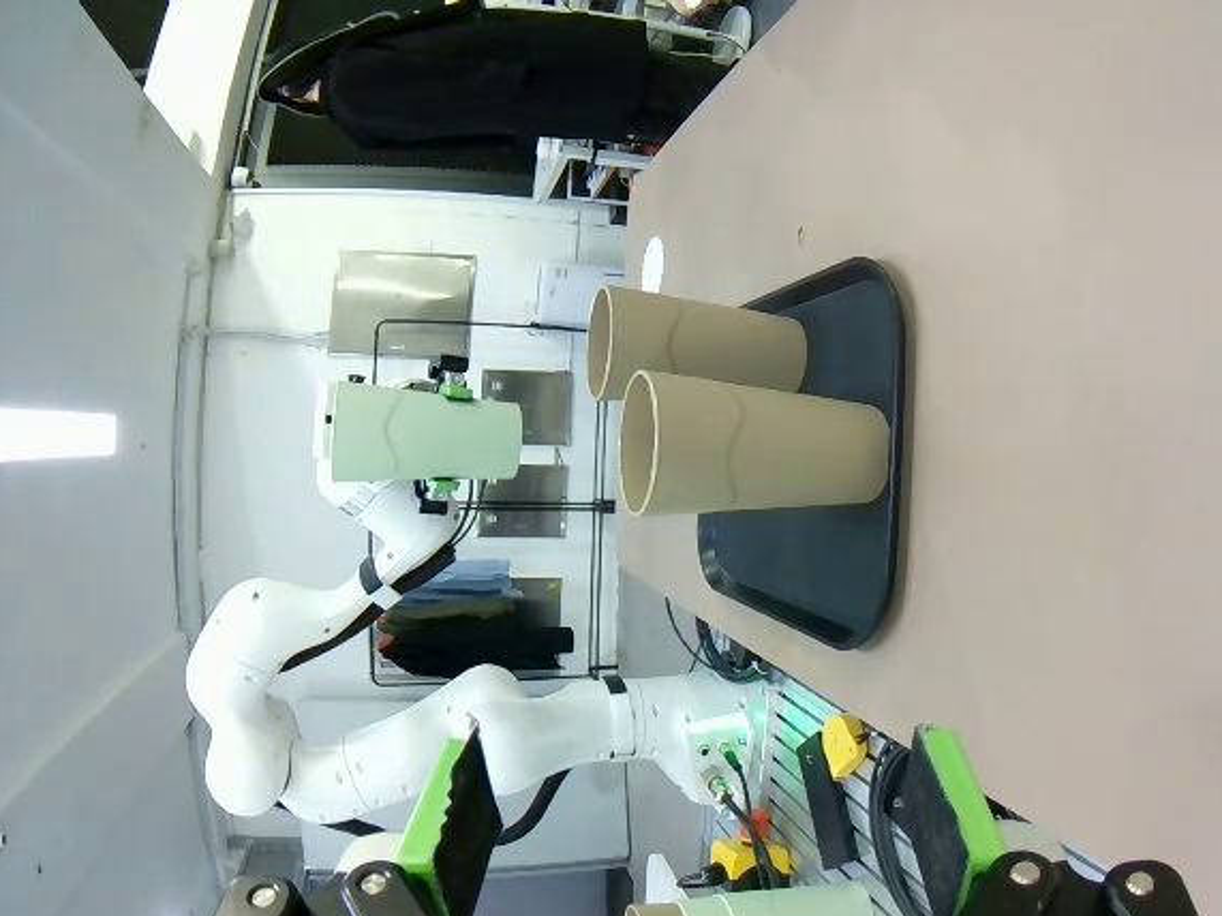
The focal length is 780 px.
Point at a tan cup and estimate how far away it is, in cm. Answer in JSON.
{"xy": [638, 330], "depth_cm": 55.2}
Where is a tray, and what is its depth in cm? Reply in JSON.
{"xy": [814, 568], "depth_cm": 57.6}
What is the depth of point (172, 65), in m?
3.18
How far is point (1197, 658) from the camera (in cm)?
26.2
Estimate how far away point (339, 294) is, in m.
4.01
